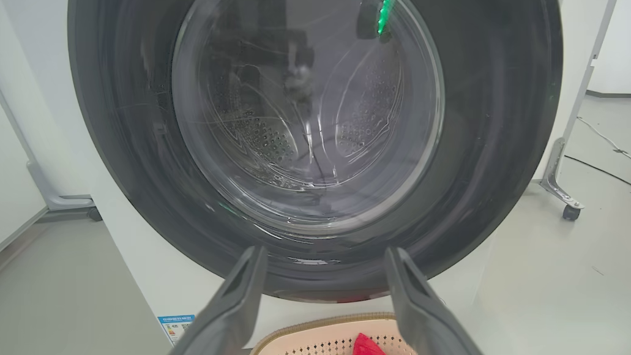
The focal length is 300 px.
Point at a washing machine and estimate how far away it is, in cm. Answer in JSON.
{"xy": [314, 125], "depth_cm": 40.4}
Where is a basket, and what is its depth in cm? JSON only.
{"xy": [303, 347], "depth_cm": 47.3}
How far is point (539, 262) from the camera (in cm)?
78.4
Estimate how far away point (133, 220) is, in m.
0.40
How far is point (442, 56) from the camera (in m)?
0.31
